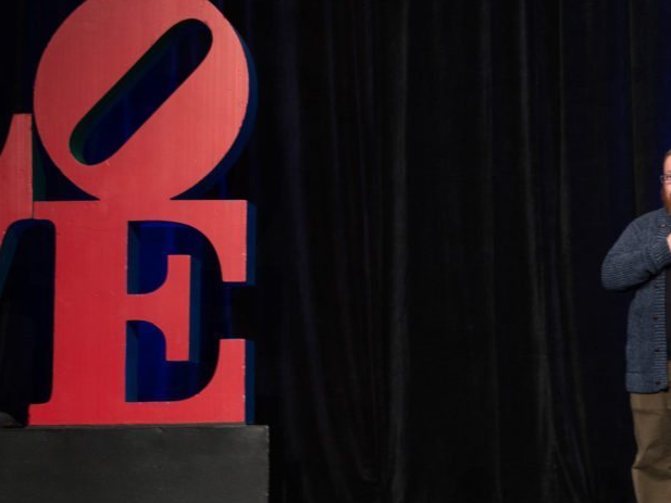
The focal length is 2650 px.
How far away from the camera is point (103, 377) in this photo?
10.3 metres

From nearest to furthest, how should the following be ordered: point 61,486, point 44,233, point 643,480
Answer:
1. point 643,480
2. point 61,486
3. point 44,233

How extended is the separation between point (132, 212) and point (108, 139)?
139cm

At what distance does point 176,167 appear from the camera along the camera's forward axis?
10.4 metres

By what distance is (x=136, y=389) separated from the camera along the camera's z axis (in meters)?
10.3

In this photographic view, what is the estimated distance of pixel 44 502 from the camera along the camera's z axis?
9.73m

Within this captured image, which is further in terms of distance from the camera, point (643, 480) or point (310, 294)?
point (310, 294)

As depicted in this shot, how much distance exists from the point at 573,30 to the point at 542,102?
0.33 metres

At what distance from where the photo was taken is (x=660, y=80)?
1087cm

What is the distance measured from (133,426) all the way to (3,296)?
6.07ft

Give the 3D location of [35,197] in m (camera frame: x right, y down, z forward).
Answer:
(-1.20, -0.22, 10.66)

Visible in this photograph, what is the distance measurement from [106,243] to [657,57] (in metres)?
2.39

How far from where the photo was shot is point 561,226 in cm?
1090

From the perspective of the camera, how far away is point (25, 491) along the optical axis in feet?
32.0

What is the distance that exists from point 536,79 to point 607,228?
2.36ft

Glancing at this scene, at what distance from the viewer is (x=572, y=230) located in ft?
35.8

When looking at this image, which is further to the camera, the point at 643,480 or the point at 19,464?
the point at 19,464

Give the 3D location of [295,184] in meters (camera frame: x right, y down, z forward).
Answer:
(-0.17, -0.29, 11.38)

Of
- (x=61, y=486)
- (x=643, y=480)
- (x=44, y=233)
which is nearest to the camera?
(x=643, y=480)

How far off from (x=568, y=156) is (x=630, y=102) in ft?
1.11

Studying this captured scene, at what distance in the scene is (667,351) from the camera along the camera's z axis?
7.58 meters

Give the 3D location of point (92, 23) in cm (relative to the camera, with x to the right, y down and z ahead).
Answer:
(-97, -92, 1069)
